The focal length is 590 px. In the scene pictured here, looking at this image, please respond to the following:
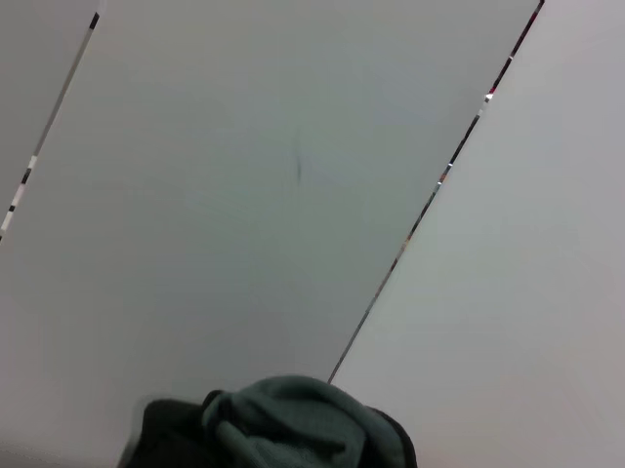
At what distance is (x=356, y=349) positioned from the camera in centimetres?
70.4

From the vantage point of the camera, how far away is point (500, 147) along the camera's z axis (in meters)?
0.625

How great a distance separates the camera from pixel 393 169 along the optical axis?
659mm

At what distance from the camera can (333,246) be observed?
2.183 feet

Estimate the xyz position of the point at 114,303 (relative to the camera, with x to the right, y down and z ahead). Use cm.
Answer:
(-20.9, 7.0, 61.0)

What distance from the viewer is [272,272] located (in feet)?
2.141

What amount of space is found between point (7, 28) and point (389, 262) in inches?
17.53

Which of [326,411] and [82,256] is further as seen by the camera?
[82,256]

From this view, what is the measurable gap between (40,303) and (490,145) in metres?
0.490

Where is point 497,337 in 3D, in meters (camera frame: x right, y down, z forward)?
(0.164, 0.094, 0.545)

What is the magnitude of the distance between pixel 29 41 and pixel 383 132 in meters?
0.347

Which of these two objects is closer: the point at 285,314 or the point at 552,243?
the point at 552,243

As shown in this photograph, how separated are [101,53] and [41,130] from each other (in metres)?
0.089

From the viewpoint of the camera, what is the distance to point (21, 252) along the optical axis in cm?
56.9

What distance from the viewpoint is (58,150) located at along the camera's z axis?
0.552 meters

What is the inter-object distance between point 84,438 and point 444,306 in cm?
41.0

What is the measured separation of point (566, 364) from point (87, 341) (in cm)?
45.7

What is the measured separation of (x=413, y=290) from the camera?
0.658 m

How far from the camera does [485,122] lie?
2.153ft

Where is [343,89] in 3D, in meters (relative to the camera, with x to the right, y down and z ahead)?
(0.025, -0.152, 0.614)
